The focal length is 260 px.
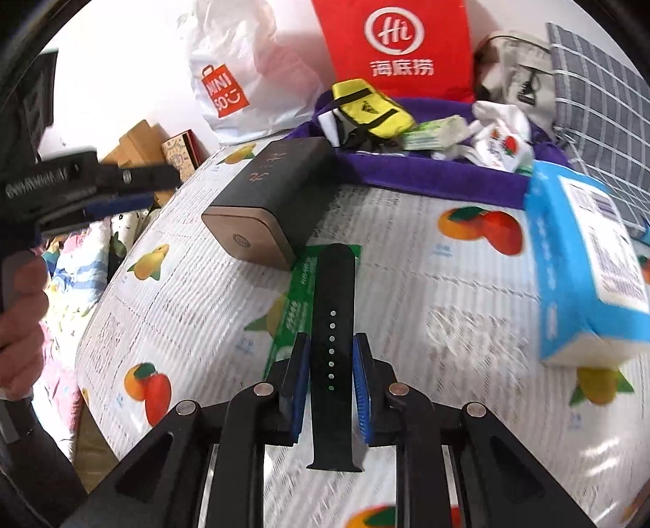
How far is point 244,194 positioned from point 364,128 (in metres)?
0.163

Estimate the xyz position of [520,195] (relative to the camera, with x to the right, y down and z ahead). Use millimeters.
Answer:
(184, -68, 183)

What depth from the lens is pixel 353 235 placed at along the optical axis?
22.4 cm

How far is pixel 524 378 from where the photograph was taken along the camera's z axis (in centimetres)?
11.3

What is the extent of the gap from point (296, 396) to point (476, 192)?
0.746 feet

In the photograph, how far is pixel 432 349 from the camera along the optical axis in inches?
5.76

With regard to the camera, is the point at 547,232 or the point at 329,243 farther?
the point at 329,243

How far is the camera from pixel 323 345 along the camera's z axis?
0.111m

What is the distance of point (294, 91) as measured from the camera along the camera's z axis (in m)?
0.351

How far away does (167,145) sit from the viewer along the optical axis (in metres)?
0.698

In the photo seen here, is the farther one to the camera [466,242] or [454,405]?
[466,242]

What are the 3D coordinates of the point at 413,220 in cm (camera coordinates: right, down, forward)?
(7.8, -3.9, 21.6)

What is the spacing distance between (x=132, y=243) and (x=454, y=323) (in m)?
1.114

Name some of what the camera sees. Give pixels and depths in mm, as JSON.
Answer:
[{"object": "bed", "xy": [450, 284], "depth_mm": 171}, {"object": "green packet", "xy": [294, 308], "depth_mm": 192}, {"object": "black strap", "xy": [332, 325], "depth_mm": 115}, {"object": "purple cloth", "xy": [430, 176], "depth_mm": 214}]

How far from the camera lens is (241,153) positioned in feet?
1.346

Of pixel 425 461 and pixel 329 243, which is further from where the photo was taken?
pixel 329 243

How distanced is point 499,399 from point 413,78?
417 mm

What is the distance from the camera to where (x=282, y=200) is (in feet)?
0.608
